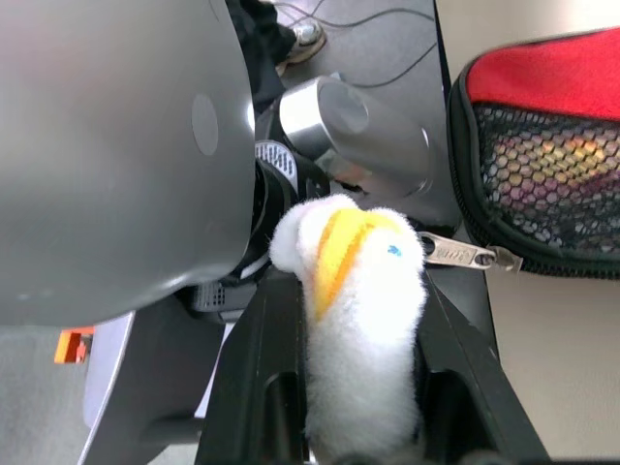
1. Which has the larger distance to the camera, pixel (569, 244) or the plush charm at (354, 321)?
Pixel (569, 244).
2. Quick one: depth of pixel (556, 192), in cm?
16.0 centimetres.
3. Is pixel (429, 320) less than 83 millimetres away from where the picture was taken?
Yep.
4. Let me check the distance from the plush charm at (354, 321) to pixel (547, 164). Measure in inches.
5.9 inches.
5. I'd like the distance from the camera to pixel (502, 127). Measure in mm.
179 millimetres.
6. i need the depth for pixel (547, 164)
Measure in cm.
16.7 centimetres.
